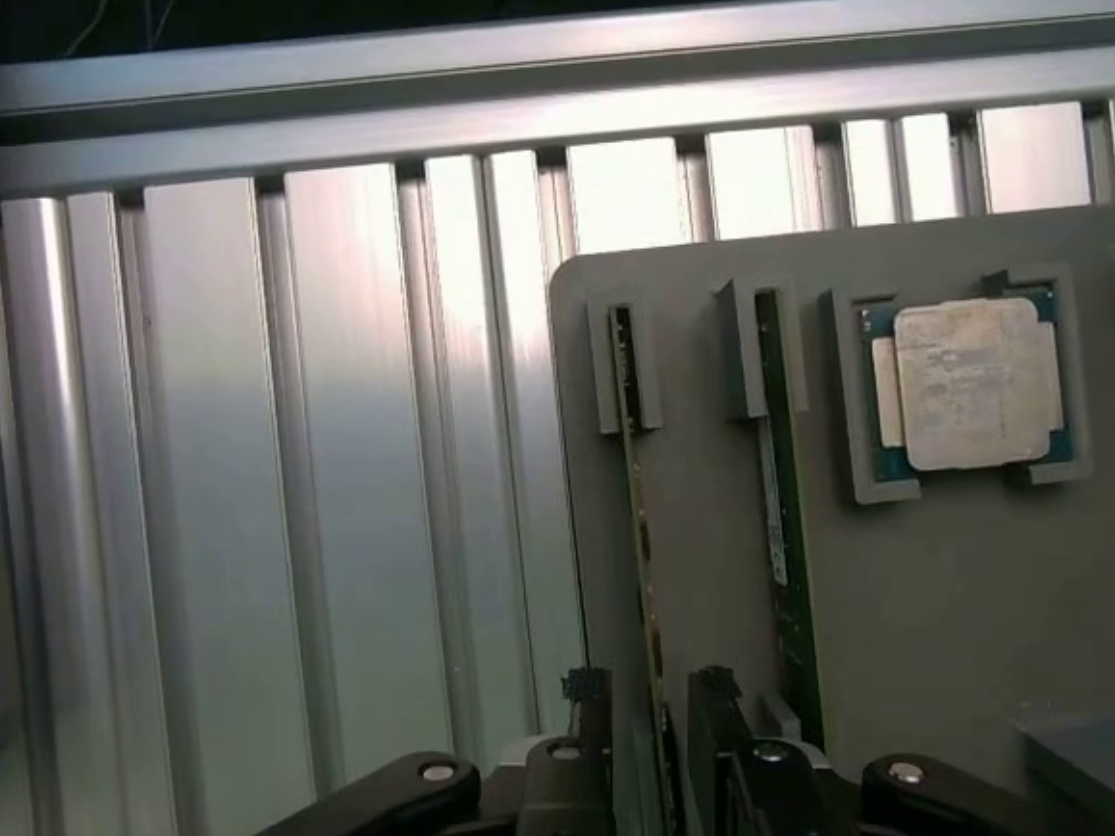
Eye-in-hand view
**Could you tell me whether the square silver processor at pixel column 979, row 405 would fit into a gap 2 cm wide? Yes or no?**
No

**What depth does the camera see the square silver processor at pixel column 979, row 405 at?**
19.4 cm

